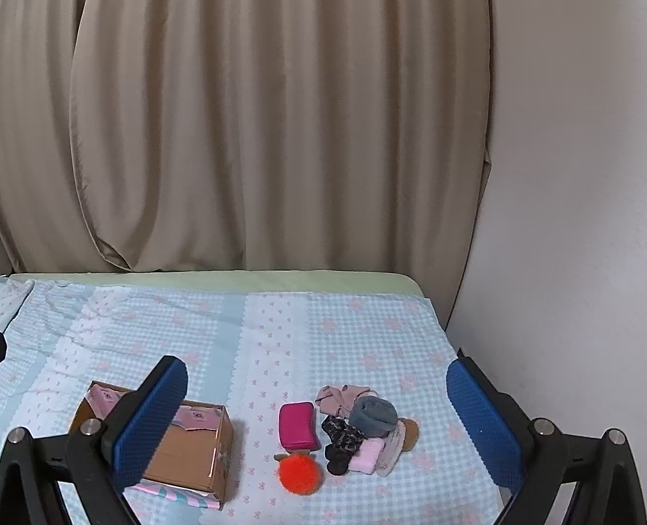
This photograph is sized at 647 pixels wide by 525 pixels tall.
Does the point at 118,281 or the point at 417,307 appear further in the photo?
the point at 118,281

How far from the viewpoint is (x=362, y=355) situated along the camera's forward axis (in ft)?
2.393

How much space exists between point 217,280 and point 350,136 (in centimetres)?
63.1

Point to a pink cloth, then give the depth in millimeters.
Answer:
(345,396), 598 millimeters

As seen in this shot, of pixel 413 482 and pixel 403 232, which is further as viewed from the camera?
pixel 403 232

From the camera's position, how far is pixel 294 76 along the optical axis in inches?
30.64

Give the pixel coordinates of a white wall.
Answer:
(589, 230)

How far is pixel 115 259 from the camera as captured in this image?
0.973m

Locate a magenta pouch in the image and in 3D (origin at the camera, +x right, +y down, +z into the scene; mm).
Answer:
[297,425], at (-48, 307, 526)

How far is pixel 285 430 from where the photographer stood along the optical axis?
0.518 meters

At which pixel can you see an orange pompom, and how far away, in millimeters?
[299, 475], 426 millimeters

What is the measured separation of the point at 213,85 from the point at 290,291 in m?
0.684

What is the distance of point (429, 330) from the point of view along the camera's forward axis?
0.797m

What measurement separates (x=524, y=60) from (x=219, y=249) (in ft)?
3.672

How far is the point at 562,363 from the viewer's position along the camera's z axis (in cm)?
48.2

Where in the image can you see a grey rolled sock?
[373,415]

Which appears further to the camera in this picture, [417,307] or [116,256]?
[116,256]

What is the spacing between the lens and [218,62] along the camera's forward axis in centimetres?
74.4

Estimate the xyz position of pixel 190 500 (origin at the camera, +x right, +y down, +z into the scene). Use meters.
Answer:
(-0.236, 0.425, 0.392)

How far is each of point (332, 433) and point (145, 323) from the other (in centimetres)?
62.9

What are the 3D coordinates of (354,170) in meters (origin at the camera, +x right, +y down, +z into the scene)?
(0.097, -0.291, 0.942)

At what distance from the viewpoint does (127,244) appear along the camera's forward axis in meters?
0.949
